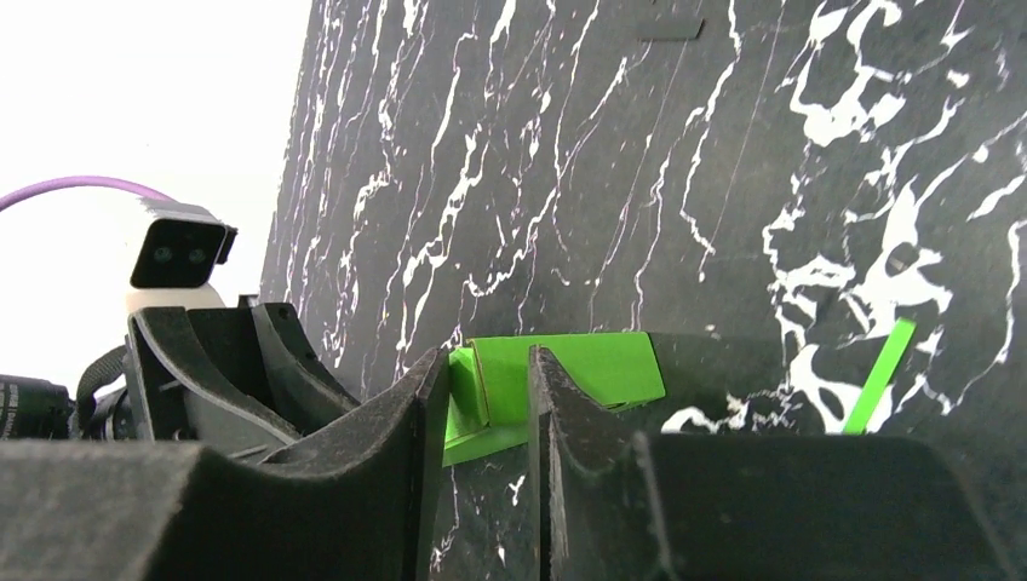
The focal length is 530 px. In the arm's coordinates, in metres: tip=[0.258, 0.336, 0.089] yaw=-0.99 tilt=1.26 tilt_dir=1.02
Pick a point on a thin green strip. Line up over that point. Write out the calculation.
Thin green strip: pixel (896, 344)
Spot straight below the gripper: (488, 358)
Error right in the picture: about 0.079 m
Error up in the picture: about 0.002 m
Picture right, in the arm's axes = (cos(yaw), sin(yaw)) = (cos(-0.99), sin(-0.99)) = (0.549, -0.836)
Picture up, in the arm's axes = (-sin(yaw), cos(yaw)) = (0.836, 0.549)
Move = error right * picture right + error up * picture up = 0.079 * (0.549, -0.836) + 0.002 * (0.836, 0.549) = (0.045, -0.065) m
Goal = tip + move = (0.258, 0.336) + (0.045, -0.065) = (0.303, 0.271) m
Distance to move = sqrt(0.045^2 + (-0.065)^2) = 0.079 m
Lined up before moving (within 0.02 m)? 0.079 >= 0.02, so no
